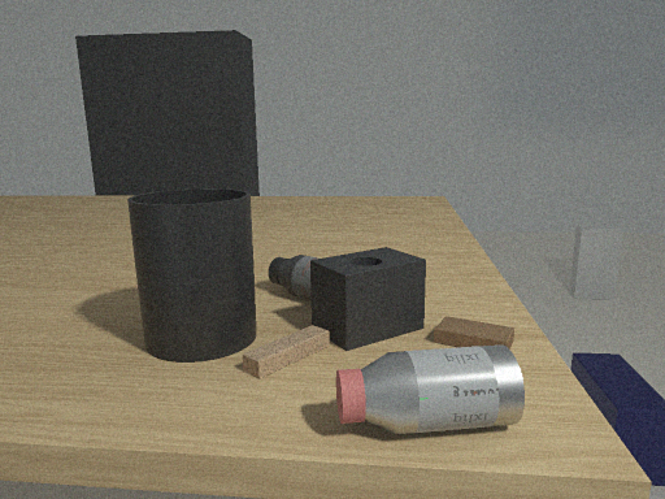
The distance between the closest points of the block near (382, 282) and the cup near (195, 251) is 0.048 m.
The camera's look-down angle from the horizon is 14°.
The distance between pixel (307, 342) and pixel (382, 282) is 0.078 m.
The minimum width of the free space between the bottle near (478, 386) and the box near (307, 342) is 0.074 m.
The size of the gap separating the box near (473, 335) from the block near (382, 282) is 0.017 m.
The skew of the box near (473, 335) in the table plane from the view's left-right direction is 29°.
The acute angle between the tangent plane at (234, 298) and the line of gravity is 1°.
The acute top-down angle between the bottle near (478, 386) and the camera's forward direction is 83°.
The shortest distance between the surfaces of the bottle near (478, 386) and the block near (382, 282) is 0.085 m.
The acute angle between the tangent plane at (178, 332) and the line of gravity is 1°.
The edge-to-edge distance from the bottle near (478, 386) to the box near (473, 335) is 0.069 m.
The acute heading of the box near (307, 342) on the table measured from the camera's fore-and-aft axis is 43°.
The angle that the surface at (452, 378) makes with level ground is 47°.
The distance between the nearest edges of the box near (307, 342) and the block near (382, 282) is 0.007 m.
